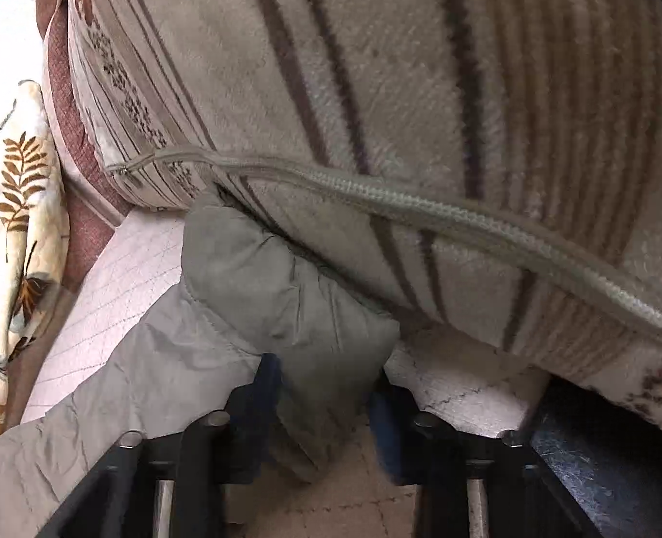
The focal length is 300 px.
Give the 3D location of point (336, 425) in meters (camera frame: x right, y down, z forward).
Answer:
(0.003, 0.059, 0.102)

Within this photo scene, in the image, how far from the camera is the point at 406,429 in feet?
0.23

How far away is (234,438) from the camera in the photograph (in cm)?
6.4

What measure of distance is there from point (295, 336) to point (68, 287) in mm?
337

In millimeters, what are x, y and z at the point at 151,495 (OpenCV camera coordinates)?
(-41, 52, 44)

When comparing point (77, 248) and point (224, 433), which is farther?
point (77, 248)

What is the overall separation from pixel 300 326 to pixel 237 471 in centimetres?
5.6

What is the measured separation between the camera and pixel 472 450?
0.189 ft

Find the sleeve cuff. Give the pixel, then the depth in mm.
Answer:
(294, 309), 104 mm

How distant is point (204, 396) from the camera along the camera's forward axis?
0.350 feet

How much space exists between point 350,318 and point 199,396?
0.07m

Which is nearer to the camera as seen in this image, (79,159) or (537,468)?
(537,468)

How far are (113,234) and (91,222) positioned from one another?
0.138ft

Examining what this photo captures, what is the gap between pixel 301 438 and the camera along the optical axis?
9.8cm

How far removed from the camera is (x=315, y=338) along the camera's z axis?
4.06 inches

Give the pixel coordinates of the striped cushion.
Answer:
[420,96]

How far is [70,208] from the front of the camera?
0.26 metres

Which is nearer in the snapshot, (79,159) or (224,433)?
(224,433)

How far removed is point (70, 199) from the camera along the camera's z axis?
0.26m
